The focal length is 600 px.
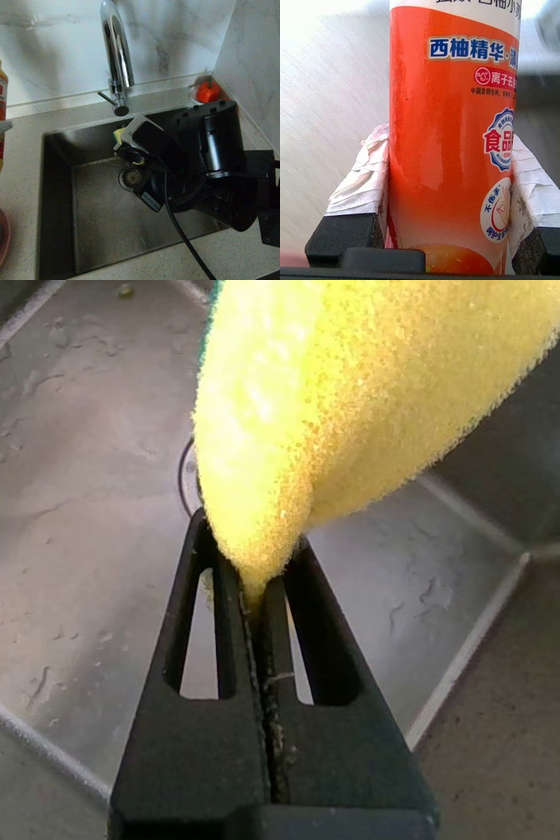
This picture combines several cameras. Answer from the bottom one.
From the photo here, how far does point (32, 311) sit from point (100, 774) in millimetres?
381

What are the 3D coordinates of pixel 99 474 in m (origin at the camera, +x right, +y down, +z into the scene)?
(-0.149, -0.071, 0.476)

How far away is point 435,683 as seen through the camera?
52.7 cm

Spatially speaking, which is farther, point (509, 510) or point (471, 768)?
point (509, 510)

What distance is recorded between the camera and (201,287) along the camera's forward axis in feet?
1.700

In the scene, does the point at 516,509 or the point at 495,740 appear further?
the point at 516,509

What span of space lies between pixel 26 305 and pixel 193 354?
147 millimetres

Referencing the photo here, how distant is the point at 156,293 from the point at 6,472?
8.30 inches

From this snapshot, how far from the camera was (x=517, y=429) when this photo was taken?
18.08 inches

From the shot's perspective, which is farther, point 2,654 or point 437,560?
point 437,560

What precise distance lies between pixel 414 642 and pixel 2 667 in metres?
0.336

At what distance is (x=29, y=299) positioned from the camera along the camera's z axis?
47.0cm

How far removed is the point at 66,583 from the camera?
1.484 feet

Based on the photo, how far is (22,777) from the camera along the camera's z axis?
37.4cm

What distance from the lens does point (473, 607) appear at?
55.0cm

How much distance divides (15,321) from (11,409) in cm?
7.7

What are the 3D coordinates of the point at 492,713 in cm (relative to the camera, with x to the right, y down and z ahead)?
(15.0, 11.1, 46.2)

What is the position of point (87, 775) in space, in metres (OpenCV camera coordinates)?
(-0.142, 0.159, 0.427)

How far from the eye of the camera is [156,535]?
48.3cm

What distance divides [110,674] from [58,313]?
307 millimetres

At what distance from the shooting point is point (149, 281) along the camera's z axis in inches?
20.30
